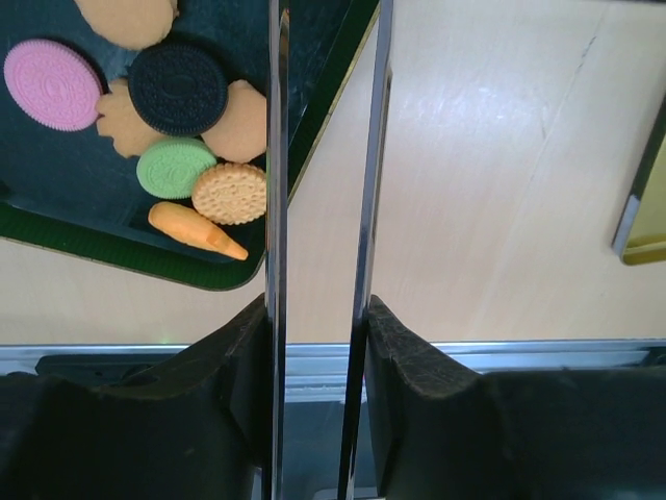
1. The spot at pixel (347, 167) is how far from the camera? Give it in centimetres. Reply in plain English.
The scene depth at the spot at pixel (347, 167) is 26.5 cm.
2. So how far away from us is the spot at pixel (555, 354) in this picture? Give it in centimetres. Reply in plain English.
The scene depth at the spot at pixel (555, 354) is 42.2 cm.
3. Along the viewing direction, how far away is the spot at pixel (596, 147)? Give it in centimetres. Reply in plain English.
Relative to the camera, the spot at pixel (596, 147) sits at a depth of 27.3 cm.
